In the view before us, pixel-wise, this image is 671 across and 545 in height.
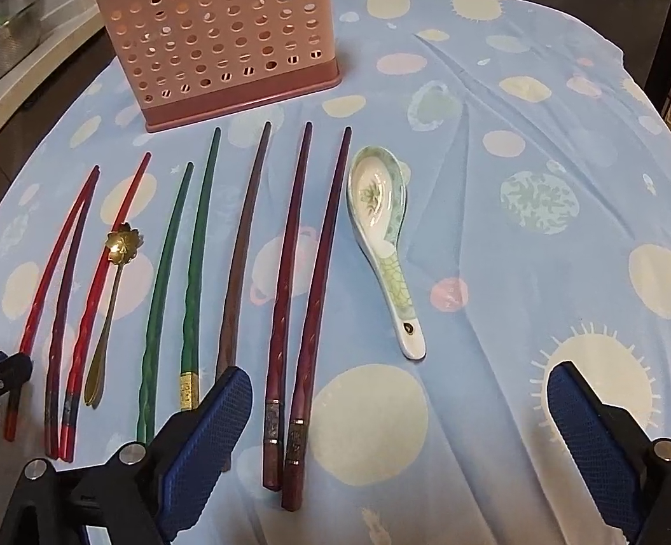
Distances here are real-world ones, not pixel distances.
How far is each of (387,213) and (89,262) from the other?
0.208 meters

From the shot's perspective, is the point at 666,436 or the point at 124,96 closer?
the point at 666,436

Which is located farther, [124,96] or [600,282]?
[124,96]

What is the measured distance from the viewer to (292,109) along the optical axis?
0.977 ft

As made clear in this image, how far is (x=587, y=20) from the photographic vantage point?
0.623 meters

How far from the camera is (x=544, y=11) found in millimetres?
370

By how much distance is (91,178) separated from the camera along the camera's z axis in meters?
0.299

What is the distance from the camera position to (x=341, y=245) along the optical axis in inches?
8.46

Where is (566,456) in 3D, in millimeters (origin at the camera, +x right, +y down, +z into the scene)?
(95, 81, 134)

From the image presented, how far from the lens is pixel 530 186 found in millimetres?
218

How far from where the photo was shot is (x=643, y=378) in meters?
0.143

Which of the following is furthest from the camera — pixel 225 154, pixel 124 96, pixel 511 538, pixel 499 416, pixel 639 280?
pixel 124 96

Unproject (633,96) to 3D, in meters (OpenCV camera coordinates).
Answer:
(0.273, -0.169, 0.265)

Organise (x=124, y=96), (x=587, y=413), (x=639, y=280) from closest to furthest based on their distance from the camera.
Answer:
1. (x=587, y=413)
2. (x=639, y=280)
3. (x=124, y=96)

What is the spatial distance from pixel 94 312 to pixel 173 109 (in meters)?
0.189

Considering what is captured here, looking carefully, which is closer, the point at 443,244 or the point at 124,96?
the point at 443,244

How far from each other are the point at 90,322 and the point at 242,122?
0.623ft

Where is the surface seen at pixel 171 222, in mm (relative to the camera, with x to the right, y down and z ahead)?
(-109, -32, 243)

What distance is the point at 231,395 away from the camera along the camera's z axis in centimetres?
10.3

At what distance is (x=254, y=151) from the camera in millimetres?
273

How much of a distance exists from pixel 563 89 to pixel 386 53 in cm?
17.0

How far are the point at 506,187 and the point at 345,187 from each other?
0.325 feet

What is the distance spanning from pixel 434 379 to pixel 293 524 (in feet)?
0.293
